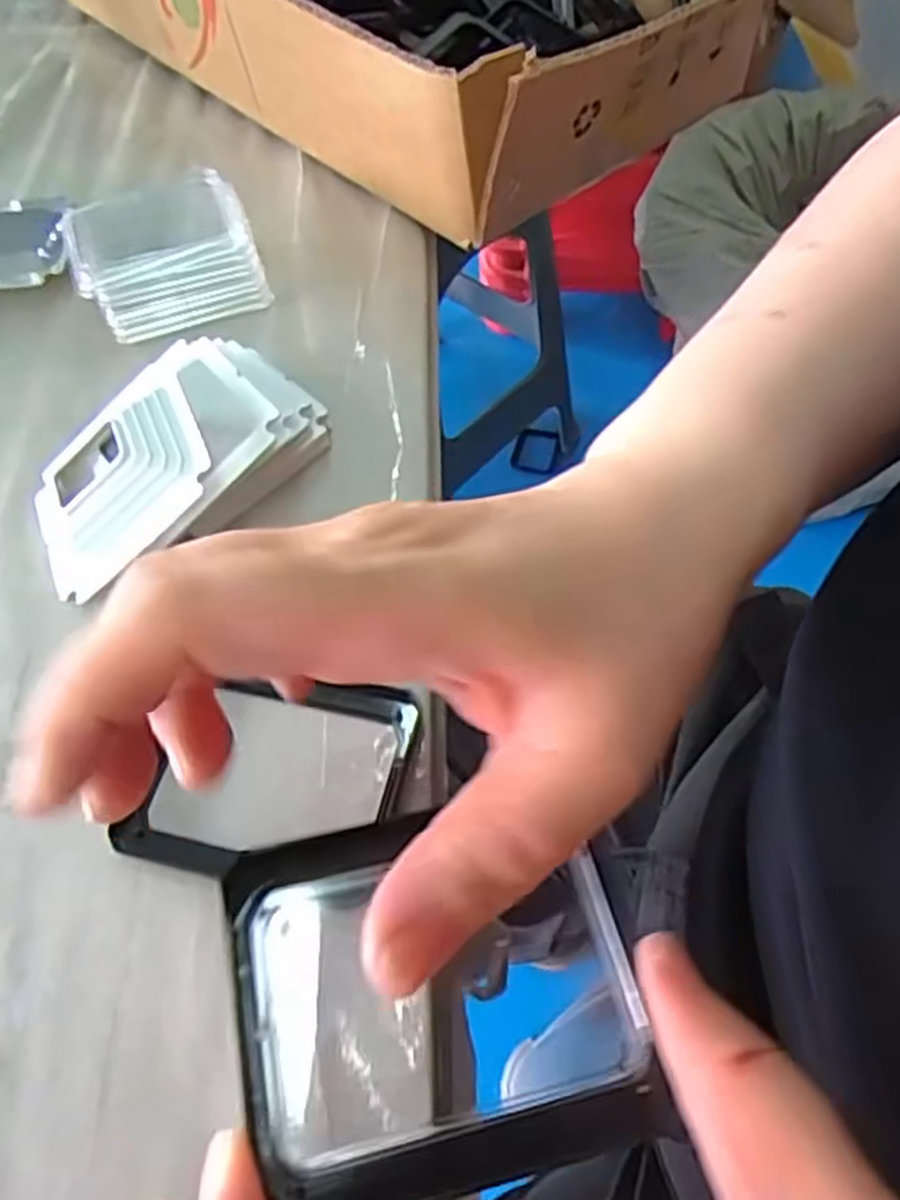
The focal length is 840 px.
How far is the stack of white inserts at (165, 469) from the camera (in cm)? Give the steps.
Opposite edges: (56, 593), (309, 394)
Real span ≈ 11.8 cm
Span in pixels = √((309 − 56)² + (593 − 394)²) = 322 px
Depth = focal length × real span / span in pixels = 840 × 11.8 / 322 = 30.8 cm
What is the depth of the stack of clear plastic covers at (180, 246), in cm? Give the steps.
Opposite edges: (75, 287), (252, 233)
Real span ≈ 8.1 cm
Span in pixels = √((252 − 75)² + (287 − 233)²) = 185 px
Depth = focal length × real span / span in pixels = 840 × 8.1 / 185 = 36.8 cm
